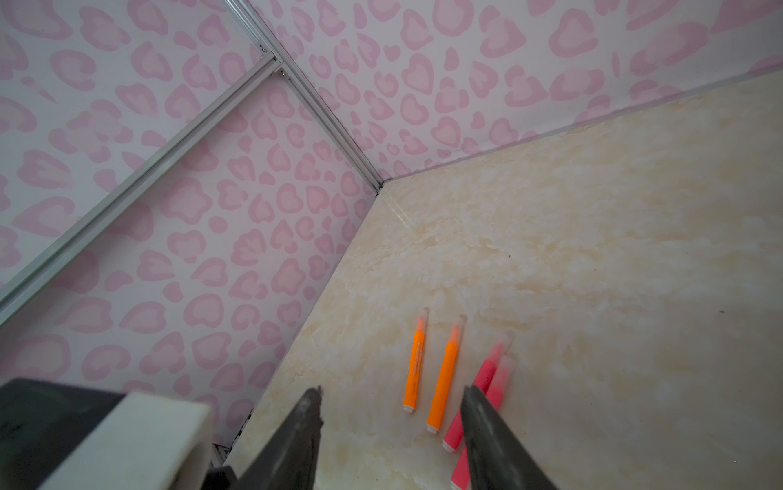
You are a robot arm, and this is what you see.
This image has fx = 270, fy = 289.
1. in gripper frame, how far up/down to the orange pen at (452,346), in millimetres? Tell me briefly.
Move 181 mm down.
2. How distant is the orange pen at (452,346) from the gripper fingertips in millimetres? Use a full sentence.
The distance separating the orange pen at (452,346) from the fingertips is 283 mm.
